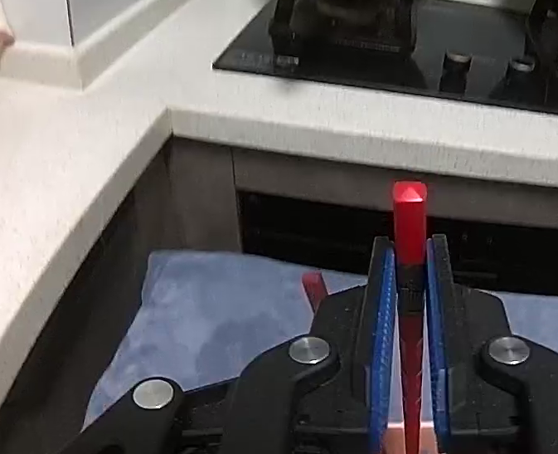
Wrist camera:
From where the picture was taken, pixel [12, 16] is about 59.3 centimeters away.
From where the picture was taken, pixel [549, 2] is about 66.2 centimeters away.
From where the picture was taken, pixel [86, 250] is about 47.6 centimeters away.
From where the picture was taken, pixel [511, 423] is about 6.7 centimeters away.
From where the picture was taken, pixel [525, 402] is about 6.7 centimeters away.
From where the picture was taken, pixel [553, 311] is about 43.2 centimeters away.
